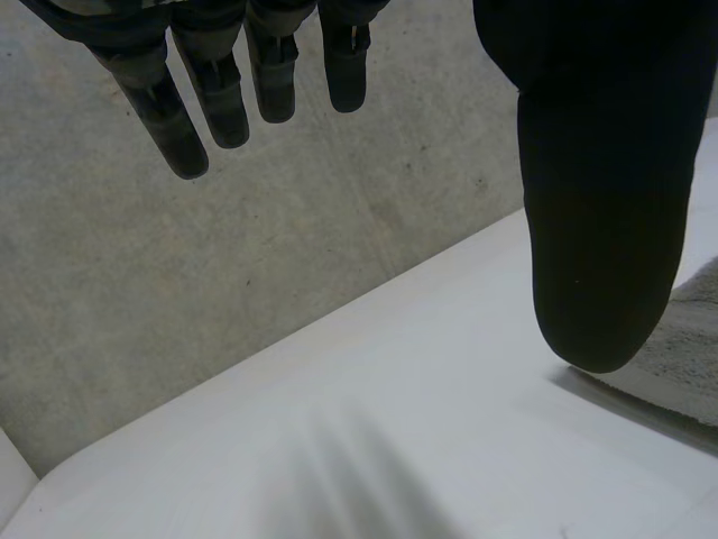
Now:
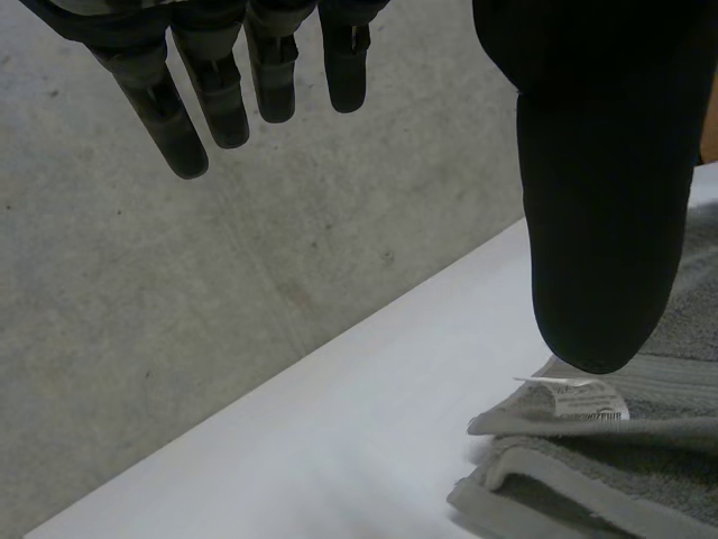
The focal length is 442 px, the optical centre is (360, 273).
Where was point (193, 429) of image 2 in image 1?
[288, 337]
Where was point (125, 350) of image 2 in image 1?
[228, 258]
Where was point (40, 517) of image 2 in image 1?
[159, 400]
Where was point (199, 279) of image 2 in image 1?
[297, 193]
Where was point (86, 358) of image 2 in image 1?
[195, 262]
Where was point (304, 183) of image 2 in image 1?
[401, 101]
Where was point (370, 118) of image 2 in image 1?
[473, 34]
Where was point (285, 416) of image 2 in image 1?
[382, 326]
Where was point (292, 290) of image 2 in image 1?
[384, 210]
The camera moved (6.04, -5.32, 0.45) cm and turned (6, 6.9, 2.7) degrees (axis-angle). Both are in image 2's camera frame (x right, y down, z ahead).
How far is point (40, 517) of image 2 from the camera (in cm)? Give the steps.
Same point in image 1: (159, 400)
Lens distortion: small
With the camera's turn undone = (159, 400) rotated by (-6, -6.9, -2.7) degrees = (89, 474)
Parallax in x = 89 − 40 = 49 px
Pixels from centre = 89 − 360 = -271 px
Depth = (focal length × move right − pixels from centre × move ahead) / parallax = (442 × 6.04 − (-271) × 0.45) / 49 = (2669.68 − (-121.95)) / 49 = 2791.63 / 49 = 57.0 cm
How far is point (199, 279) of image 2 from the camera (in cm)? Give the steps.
Same point in image 1: (297, 193)
Lens distortion: small
With the camera's turn undone = (297, 193) rotated by (-6, -6.9, -2.7) degrees = (240, 243)
Parallax in x = 240 − 199 = 41 px
Pixels from centre = 240 − 360 = -120 px
Depth = (focal length × move right − pixels from centre × move ahead) / parallax = (442 × 6.04 − (-120) × 0.45) / 41 = (2669.68 − (-54)) / 41 = 2723.68 / 41 = 66.4 cm
